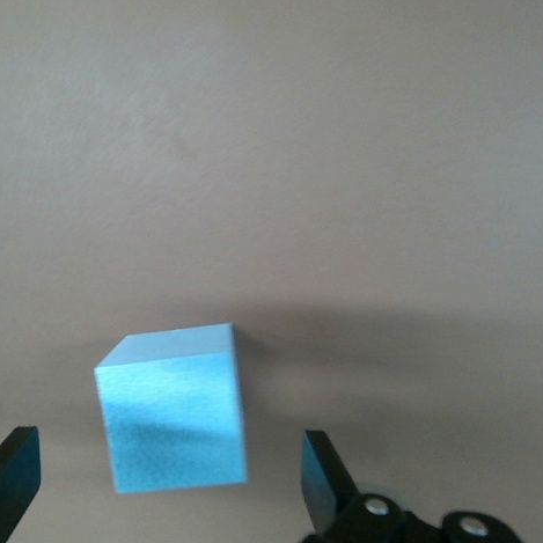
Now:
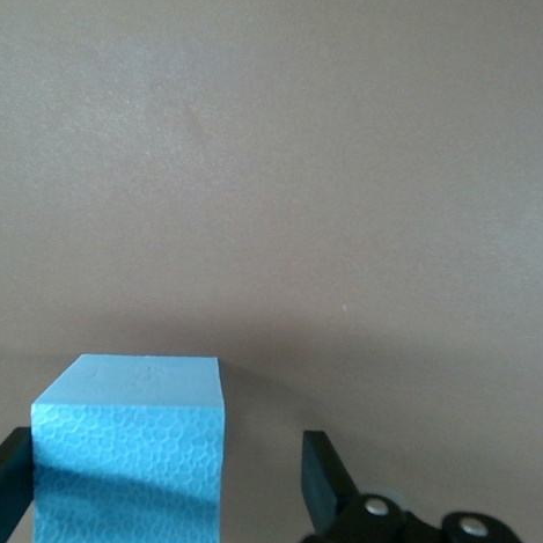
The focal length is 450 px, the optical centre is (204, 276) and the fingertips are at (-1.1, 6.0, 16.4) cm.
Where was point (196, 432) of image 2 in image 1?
[212, 372]
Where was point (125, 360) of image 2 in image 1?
[159, 334]
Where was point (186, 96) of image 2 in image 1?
[173, 127]
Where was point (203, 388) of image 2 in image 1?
[216, 342]
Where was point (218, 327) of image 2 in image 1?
[233, 303]
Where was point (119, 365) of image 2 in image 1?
[155, 337]
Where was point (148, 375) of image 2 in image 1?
[176, 341]
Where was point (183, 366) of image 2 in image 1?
[202, 332]
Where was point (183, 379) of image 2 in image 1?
[202, 339]
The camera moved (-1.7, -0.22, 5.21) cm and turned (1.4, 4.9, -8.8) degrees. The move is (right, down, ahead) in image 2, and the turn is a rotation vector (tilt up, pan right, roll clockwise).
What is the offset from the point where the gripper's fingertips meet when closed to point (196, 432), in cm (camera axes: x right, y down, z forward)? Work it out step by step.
In image 1: (212, 372)
Lens distortion: small
Corrected for the turn = (212, 372) rotated by (-1.4, -4.9, 8.8) degrees = (158, 381)
Parallax in y = 381 - 432 = -51 px
Pixels from centre = 381 - 276 = 105 px
Depth = (focal length * move down - pixels from centre * move ahead) / parallax = (450 * (-0.22) - 105 * 5.21) / (-51) = (-99 - 547.05) / (-51) = -646.05 / (-51) = 12.7 cm
Right of the camera = (x - centre x) * depth / focal length = (196 - 204) * 12.7 / 450 = -0.2 cm
Down from the camera = (y - centre y) * depth / focal length = (432 - 276) * 12.7 / 450 = 4.4 cm
Offset = (right, down, depth) - fingertips = (-0.2, 4.4, 12.7) - (-1.1, 6.0, 16.4) = (0.9, -1.6, -3.7) cm
Between the fingers? no
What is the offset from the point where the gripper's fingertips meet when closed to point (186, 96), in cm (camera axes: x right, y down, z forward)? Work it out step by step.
In image 1: (173, 127)
Lens distortion: small
Corrected for the turn = (173, 127) rotated by (-1.4, -4.9, 8.8) degrees = (157, 132)
Parallax in y = 132 - 96 = 36 px
Pixels from centre = 132 - 276 = -144 px
Depth = (focal length * move down - pixels from centre * move ahead) / parallax = (450 * (-0.22) - (-144) * 5.21) / 36 = (-99 - (-750.24)) / 36 = 651.24 / 36 = 18.1 cm
Right of the camera = (x - centre x) * depth / focal length = (186 - 204) * 18.1 / 450 = -0.7 cm
Down from the camera = (y - centre y) * depth / focal length = (96 - 276) * 18.1 / 450 = -7.2 cm
Offset = (right, down, depth) - fingertips = (-0.7, -7.2, 18.1) - (-1.1, 6.0, 16.4) = (0.4, -13.2, 1.7) cm
Between the fingers? no
